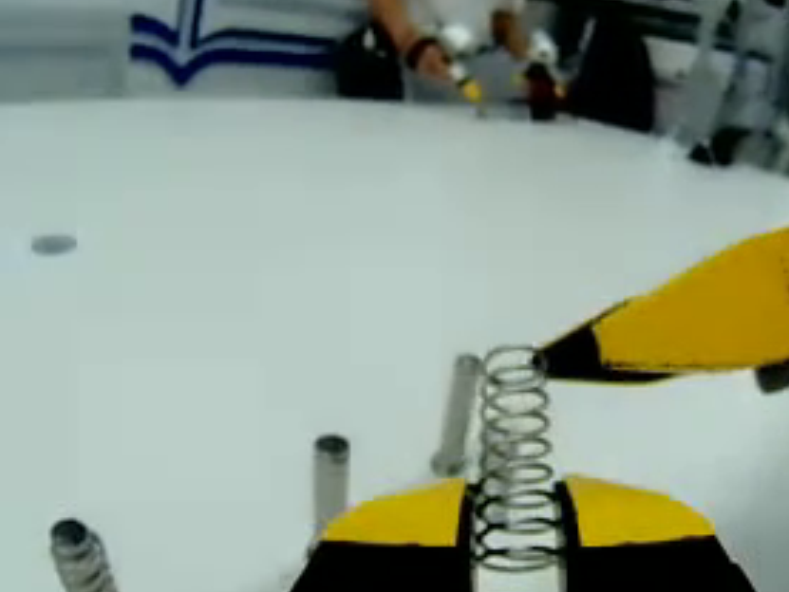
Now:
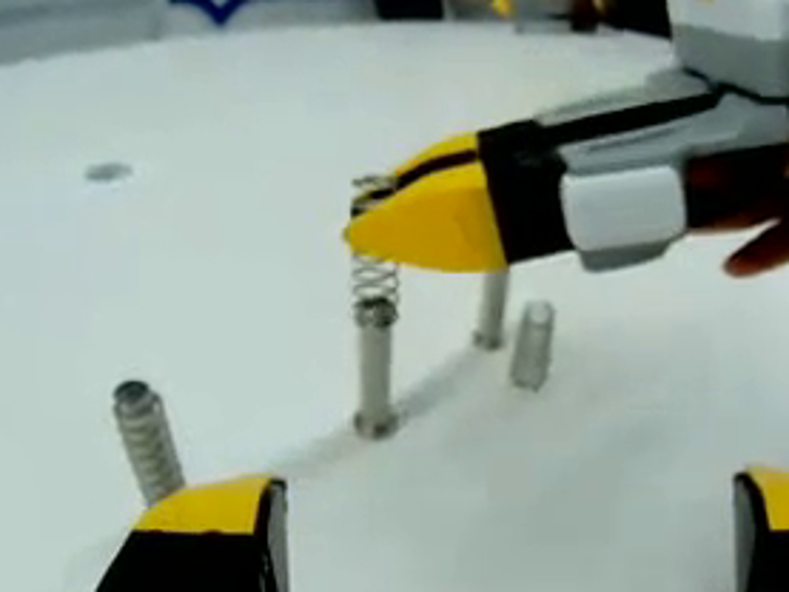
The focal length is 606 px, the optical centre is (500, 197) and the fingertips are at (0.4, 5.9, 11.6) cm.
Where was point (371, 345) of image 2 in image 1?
[326, 481]
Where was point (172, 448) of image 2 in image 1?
[114, 590]
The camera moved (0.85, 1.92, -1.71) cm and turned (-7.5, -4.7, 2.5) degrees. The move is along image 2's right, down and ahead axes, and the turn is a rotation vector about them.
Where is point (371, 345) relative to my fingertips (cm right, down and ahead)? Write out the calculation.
Match in image 1: (326, 481)
Lens distortion: too large to triangulate
Estimated depth ≈ 19.8 cm
Right of the camera ≈ -4.4 cm
Down from the camera ≈ 5.0 cm
Offset = (right, down, depth) − fingertips = (-4.4, 5.0, 19.8) − (0.4, 5.9, 11.6) = (-4.8, -0.9, 8.2) cm
Would closing now pinch that exact spot? no
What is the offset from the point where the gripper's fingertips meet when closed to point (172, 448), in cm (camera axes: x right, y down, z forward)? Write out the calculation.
Match in image 1: (114, 590)
Lens distortion: too large to triangulate
Estimated depth ≈ 15.0 cm
Right of the camera ≈ -9.8 cm
Down from the camera ≈ 7.5 cm
Offset = (right, down, depth) − fingertips = (-9.8, 7.5, 15.0) − (0.4, 5.9, 11.6) = (-10.2, 1.6, 3.4) cm
Would closing now pinch that exact spot? no
